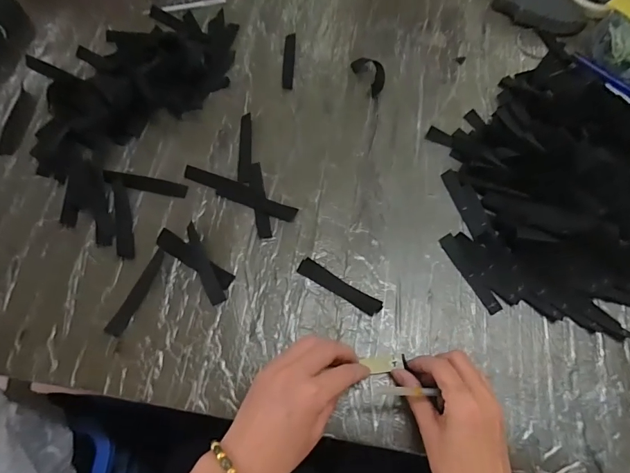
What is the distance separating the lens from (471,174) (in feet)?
1.481

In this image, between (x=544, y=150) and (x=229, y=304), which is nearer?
(x=229, y=304)

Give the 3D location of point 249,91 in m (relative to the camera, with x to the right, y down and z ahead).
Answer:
(-0.082, -0.180, 0.494)

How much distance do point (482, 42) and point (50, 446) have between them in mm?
750

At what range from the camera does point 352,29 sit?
0.543 meters

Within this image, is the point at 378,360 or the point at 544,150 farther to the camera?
the point at 544,150

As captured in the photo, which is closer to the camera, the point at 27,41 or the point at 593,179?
the point at 593,179

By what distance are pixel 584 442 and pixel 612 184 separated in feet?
0.852

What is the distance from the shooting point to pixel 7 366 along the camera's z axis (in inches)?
14.28

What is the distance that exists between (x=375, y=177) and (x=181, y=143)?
230 millimetres

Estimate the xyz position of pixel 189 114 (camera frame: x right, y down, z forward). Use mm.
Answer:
(-151, -147, 477)

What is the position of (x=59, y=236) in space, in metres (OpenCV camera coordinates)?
(-0.264, 0.000, 0.410)

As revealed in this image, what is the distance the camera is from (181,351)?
37.1 centimetres

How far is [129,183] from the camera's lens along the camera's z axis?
435 millimetres

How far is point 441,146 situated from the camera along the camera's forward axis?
476 mm

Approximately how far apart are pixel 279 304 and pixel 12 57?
461 mm

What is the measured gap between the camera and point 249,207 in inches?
17.09

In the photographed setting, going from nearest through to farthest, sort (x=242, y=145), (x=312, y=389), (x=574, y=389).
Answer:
(x=312, y=389), (x=574, y=389), (x=242, y=145)

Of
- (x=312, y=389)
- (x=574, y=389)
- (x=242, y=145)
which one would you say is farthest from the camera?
(x=242, y=145)

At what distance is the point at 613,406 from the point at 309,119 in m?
0.429

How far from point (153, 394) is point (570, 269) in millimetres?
427

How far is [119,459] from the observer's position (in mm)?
562

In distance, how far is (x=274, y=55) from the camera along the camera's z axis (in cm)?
51.9
